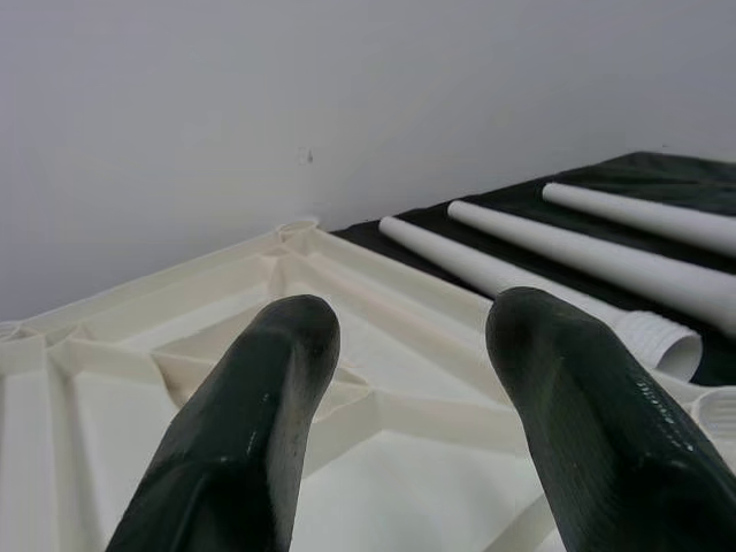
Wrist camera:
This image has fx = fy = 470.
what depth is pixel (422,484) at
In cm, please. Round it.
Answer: 25 cm.
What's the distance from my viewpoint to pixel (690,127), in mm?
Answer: 858 mm.
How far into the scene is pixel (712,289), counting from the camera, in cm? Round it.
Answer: 32 cm.
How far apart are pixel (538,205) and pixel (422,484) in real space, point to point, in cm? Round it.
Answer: 48 cm.
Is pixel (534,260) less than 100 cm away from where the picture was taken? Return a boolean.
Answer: True
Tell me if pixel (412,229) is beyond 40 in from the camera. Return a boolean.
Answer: False
